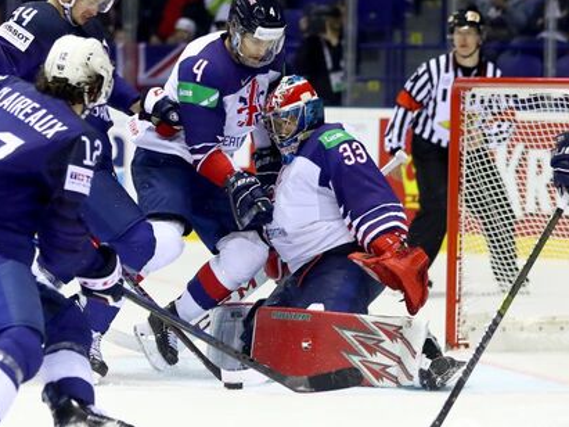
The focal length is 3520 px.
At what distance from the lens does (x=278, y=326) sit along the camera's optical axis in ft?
32.0

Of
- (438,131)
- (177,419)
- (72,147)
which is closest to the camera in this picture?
(72,147)

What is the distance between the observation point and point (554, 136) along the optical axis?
1273cm

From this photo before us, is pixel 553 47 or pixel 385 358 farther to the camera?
pixel 553 47

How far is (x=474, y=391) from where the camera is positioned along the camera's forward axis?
987 centimetres

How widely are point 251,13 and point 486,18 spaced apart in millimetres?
8818

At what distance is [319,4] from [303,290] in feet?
30.4

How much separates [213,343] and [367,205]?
100 cm

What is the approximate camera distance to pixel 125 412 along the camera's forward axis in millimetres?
9013

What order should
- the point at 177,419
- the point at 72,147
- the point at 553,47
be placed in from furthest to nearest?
the point at 553,47, the point at 177,419, the point at 72,147

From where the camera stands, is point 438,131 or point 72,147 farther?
point 438,131

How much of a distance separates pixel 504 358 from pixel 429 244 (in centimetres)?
330

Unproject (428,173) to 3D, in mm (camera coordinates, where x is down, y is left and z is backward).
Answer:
(-164, -597, -14606)

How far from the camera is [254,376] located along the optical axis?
32.3 ft

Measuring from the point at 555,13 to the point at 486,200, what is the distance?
628cm

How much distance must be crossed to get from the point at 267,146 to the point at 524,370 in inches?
40.9

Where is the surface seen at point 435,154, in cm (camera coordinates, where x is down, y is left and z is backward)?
(-24, -62, -1450)

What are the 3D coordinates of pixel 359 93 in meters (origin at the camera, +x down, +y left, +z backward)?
(-0.63, -0.39, -18.57)

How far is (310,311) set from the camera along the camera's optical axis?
9.62m

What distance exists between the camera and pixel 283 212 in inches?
396

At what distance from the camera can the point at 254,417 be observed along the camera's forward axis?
8886mm

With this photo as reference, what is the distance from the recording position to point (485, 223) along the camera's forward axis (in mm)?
11943
